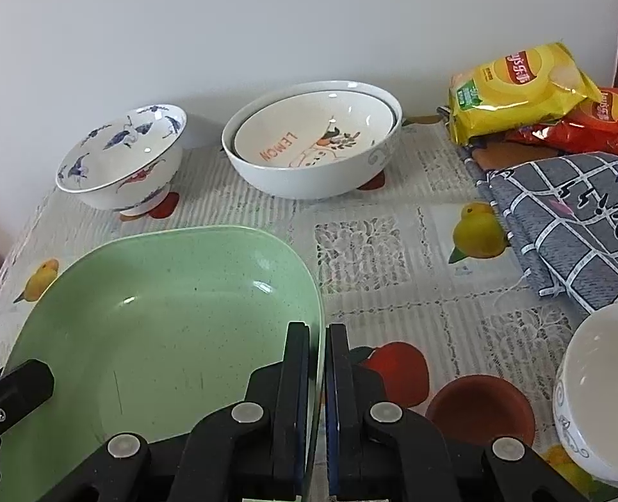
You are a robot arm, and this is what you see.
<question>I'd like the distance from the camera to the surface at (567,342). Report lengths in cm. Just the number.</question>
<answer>25.4</answer>
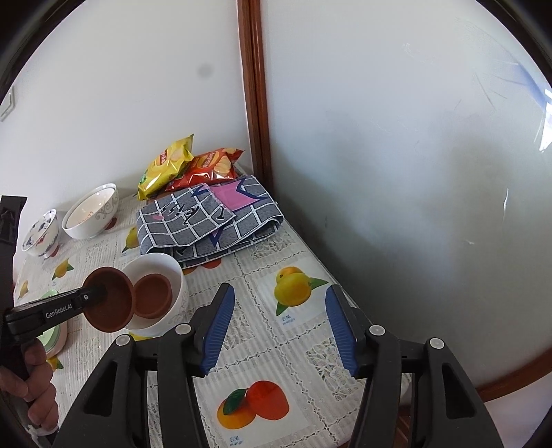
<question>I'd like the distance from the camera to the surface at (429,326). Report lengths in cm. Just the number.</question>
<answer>28.4</answer>
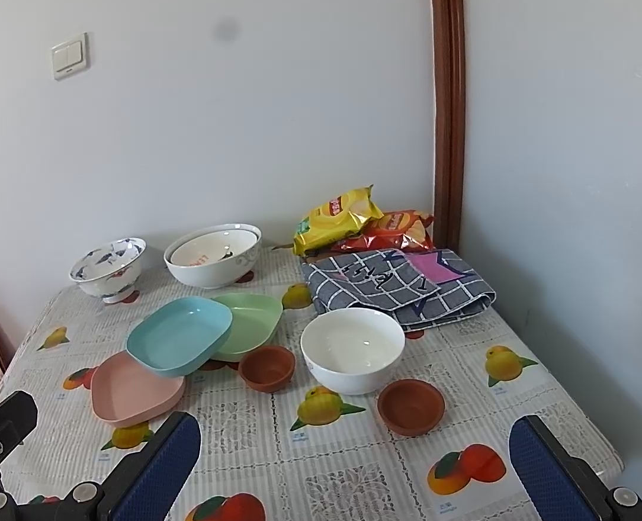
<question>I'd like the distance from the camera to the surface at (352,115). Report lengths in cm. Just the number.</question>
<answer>75.4</answer>
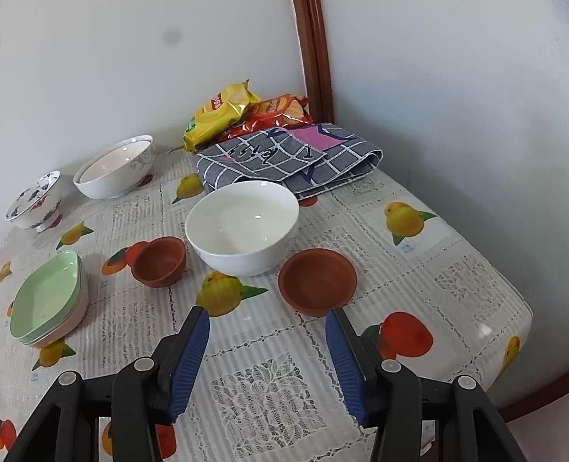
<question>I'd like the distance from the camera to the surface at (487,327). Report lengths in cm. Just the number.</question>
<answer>20.2</answer>
